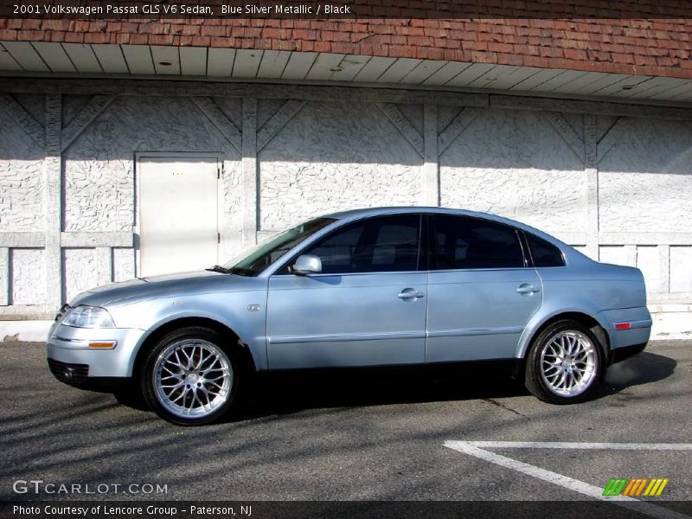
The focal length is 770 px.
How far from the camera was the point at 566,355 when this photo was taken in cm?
642

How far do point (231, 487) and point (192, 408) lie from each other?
55.0 inches

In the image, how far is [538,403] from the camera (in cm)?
653

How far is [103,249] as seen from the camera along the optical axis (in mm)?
9789

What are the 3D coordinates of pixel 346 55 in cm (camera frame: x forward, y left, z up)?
(884, 0, 233)

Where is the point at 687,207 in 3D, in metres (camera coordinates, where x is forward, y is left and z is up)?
(11.66, -5.16, 0.79)

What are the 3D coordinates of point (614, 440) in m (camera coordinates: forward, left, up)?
(5.40, -1.88, -1.27)

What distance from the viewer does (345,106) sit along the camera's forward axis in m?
10.4

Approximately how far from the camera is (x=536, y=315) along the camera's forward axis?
20.7ft

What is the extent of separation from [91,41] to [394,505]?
20.4 feet

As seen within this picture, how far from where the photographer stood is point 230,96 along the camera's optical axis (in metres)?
9.98

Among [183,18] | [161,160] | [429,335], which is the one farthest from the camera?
[161,160]

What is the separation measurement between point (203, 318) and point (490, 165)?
639cm

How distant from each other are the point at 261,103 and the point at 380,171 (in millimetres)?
1836

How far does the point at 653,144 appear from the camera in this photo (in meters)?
11.5

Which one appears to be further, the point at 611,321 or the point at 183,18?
the point at 183,18

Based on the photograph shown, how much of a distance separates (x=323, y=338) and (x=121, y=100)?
547 centimetres

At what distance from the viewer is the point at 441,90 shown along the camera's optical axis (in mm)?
10500

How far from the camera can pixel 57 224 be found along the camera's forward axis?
31.6 ft

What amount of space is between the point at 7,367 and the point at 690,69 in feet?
28.7

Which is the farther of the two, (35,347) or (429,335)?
(35,347)

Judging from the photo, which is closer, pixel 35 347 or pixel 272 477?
pixel 272 477

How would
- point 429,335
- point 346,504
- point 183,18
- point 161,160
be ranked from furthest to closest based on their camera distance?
1. point 161,160
2. point 183,18
3. point 429,335
4. point 346,504
